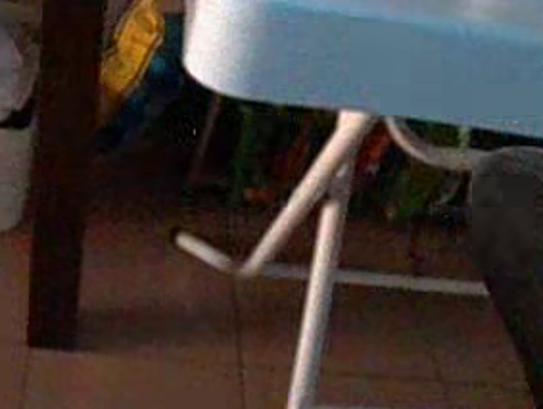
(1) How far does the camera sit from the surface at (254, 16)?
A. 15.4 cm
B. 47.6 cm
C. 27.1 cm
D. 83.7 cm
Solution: C. 27.1 cm
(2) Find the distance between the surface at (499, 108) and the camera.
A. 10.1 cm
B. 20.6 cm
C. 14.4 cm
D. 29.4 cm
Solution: D. 29.4 cm
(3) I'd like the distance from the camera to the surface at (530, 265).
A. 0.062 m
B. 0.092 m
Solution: B. 0.092 m
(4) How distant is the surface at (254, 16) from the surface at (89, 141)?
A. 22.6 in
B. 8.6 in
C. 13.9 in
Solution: A. 22.6 in
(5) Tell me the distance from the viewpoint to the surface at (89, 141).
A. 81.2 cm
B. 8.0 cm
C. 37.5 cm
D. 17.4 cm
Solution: A. 81.2 cm
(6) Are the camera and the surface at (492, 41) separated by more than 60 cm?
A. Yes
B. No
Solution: B. No
